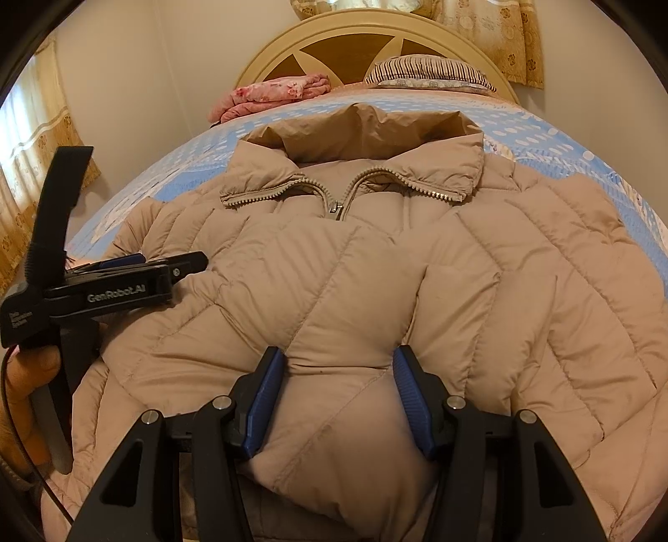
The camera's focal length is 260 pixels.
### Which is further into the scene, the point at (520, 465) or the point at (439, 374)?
The point at (439, 374).

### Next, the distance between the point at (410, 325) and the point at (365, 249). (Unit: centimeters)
4.3 cm.

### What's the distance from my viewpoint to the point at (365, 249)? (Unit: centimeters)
12.5 cm.

